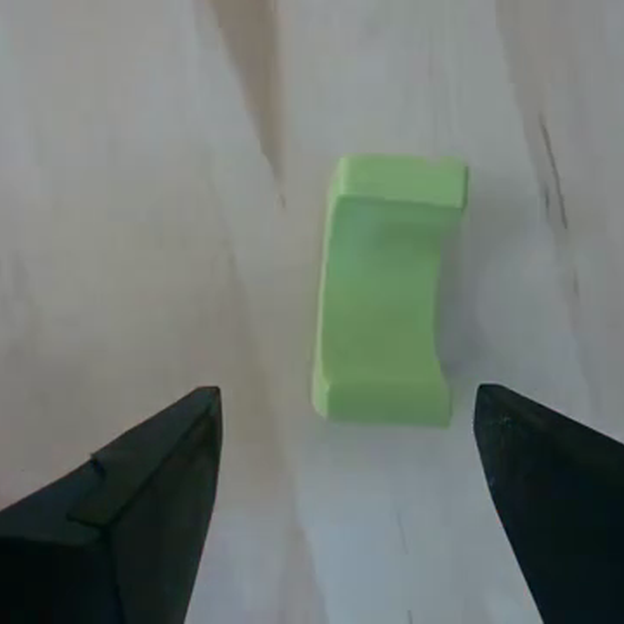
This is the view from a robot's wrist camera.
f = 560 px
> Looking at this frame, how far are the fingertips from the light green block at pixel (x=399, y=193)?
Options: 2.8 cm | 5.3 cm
5.3 cm
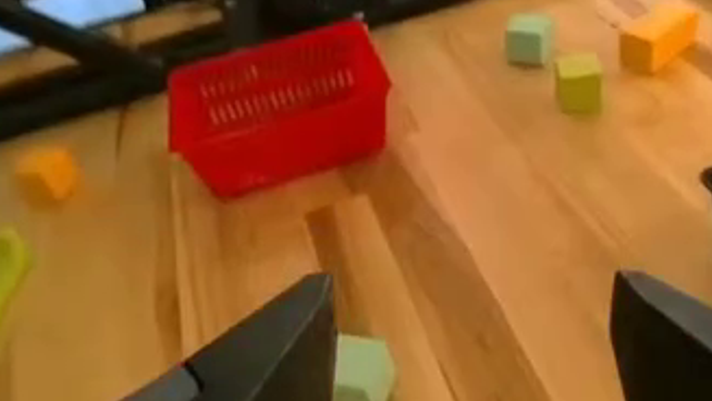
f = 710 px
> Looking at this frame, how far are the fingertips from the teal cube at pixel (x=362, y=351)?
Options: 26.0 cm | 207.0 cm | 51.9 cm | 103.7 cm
26.0 cm
